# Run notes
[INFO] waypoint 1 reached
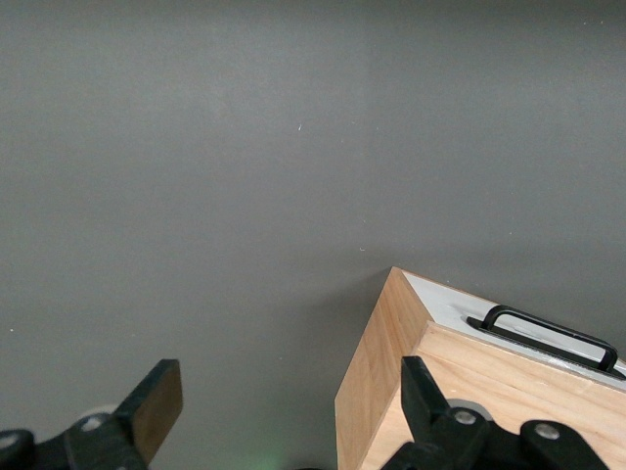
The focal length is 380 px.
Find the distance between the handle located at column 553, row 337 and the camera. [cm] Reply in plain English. It's 48.1 cm away.
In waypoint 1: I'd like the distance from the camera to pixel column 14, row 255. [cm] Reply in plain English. Looks like 60.1 cm.
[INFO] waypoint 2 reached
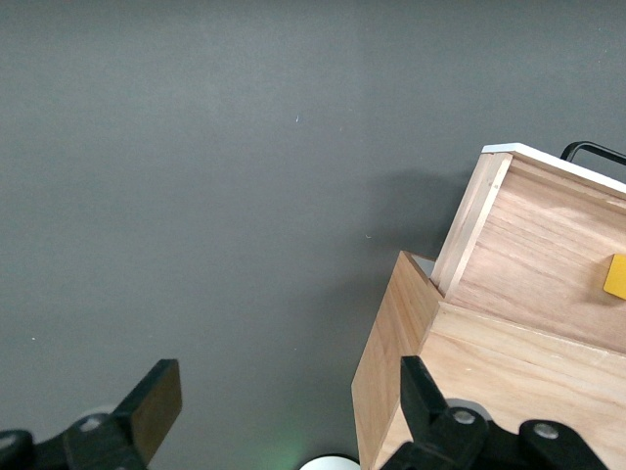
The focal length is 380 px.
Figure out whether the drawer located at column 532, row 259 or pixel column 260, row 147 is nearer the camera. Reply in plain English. Pretty sure it's the drawer located at column 532, row 259.
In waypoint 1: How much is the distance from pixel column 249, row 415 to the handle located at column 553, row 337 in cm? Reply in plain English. It's about 49.4 cm.
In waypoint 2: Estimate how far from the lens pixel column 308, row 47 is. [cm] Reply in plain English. Approximately 52.5 cm.
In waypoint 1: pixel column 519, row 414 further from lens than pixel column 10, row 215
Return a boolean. false
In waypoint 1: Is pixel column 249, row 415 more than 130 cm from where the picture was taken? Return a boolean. false
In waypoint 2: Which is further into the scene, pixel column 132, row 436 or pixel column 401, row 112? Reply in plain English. Pixel column 401, row 112 lies farther out.
